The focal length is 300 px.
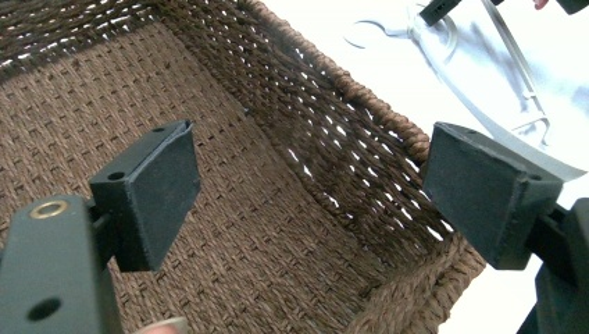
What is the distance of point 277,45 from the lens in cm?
18.6

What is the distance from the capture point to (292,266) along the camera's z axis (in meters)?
0.215

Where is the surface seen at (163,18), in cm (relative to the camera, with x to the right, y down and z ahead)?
(-14.5, -16.3, 33.0)

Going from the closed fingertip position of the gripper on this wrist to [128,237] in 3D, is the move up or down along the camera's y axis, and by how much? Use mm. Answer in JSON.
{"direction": "down", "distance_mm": 22}

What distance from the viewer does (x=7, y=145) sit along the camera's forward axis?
0.801 ft

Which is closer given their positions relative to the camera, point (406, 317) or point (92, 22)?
point (406, 317)

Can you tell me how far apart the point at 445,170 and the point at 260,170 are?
0.175 meters

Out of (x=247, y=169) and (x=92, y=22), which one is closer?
(x=247, y=169)

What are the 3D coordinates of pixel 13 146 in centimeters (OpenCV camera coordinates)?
(-23.0, -1.7, 24.4)

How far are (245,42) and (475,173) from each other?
183 mm

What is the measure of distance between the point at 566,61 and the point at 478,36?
0.109 metres

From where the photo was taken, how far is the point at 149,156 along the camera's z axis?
0.254ft

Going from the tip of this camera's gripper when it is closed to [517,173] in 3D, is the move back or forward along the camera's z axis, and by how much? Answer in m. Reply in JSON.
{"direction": "back", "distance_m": 0.038}

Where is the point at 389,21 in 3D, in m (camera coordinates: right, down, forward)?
(0.121, -0.185, 0.382)

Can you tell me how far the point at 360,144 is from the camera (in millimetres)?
171

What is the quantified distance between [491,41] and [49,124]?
1.618 ft

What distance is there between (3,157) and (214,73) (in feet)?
0.604

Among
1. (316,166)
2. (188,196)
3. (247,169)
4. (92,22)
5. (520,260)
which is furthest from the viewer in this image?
(92,22)

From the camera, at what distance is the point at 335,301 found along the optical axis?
206mm

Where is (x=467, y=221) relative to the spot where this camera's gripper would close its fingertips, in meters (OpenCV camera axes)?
(0.045, 0.020, -0.022)

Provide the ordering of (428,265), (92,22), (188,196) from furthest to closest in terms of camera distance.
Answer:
(92,22) → (428,265) → (188,196)

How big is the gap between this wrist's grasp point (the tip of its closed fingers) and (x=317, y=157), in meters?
0.113

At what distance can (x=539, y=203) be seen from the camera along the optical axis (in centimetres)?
6.9

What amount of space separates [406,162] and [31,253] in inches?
5.54

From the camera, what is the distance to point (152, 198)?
0.077 m

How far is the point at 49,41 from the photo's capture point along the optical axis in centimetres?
29.1
